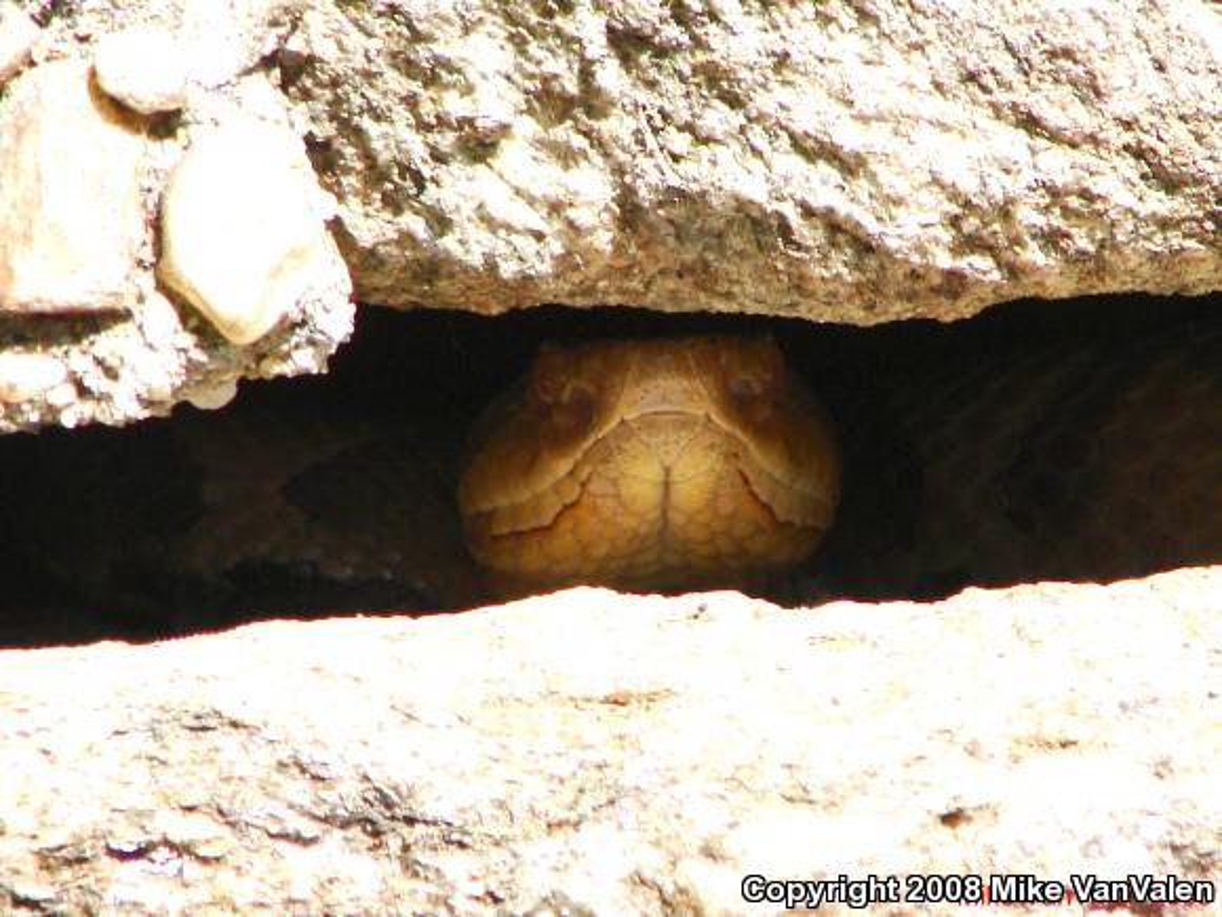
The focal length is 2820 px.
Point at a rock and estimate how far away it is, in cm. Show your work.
Location: (243, 228)
Endpoints: (239, 342), (247, 123)
Size in the image = sqrt((247 - 239)^2 + (342 - 123)^2) = 219 px
True size ≈ 1.6 cm
Depth = focal length * true size / size in the image = 2820 * 1.6 / 219 = 20.6 cm
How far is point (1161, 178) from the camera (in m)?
0.217
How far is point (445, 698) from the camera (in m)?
0.202
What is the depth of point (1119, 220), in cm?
21.7
